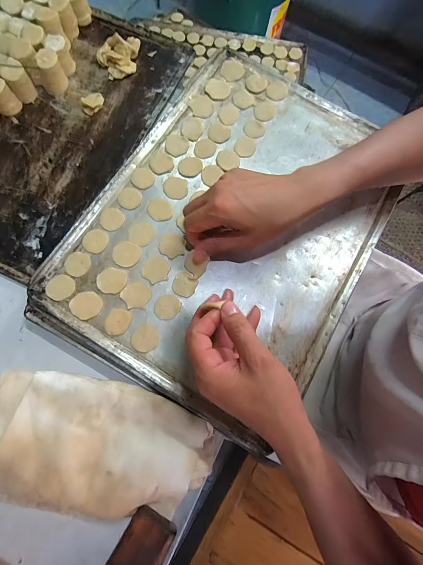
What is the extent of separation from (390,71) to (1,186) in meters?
2.029

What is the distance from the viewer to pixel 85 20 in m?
0.459

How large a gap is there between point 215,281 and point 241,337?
0.367 ft

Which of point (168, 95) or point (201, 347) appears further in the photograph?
point (168, 95)

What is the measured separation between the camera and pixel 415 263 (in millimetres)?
1273

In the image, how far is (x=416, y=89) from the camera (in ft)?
5.003

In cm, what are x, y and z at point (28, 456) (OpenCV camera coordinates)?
(-19.1, 18.1, 28.9)

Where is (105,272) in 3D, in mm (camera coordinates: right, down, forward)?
(-129, -12, 337)

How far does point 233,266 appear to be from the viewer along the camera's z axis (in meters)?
0.351

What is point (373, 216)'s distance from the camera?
0.371m

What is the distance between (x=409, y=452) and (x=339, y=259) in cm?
21.3

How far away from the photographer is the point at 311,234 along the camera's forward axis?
367 mm

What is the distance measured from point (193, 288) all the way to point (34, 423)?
0.735 feet

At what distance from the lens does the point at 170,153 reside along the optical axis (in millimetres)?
381

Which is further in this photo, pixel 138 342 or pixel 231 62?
pixel 231 62

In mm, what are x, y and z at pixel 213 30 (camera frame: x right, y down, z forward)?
(6, -634, 698)

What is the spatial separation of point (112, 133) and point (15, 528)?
51.4cm

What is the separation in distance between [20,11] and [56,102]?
13.6cm

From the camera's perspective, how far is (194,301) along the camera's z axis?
33.7 cm

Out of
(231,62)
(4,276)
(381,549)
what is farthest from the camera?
(231,62)

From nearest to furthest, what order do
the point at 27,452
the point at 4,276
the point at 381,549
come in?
the point at 381,549 < the point at 27,452 < the point at 4,276

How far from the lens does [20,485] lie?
28.4cm

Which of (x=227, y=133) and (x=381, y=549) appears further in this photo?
(x=227, y=133)
